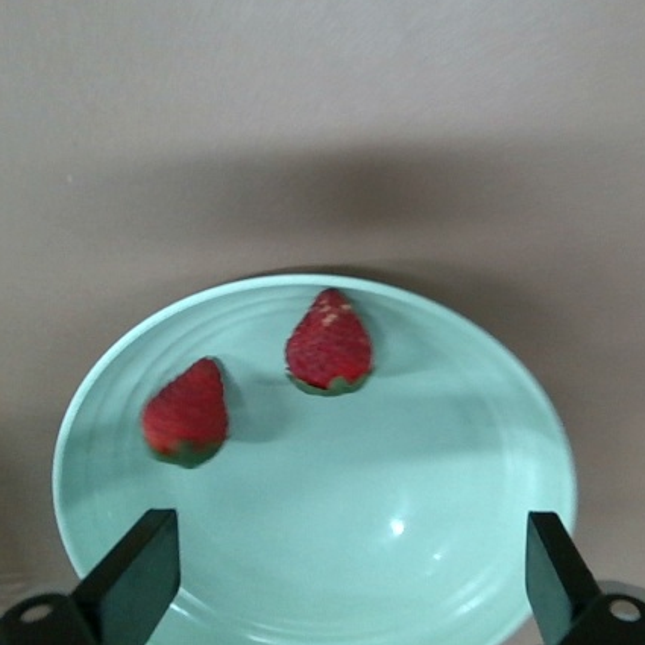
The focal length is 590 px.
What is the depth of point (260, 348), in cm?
22.3
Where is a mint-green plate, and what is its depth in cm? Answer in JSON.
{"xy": [354, 522], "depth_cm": 25.3}
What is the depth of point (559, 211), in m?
0.21
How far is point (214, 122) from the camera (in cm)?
20.2
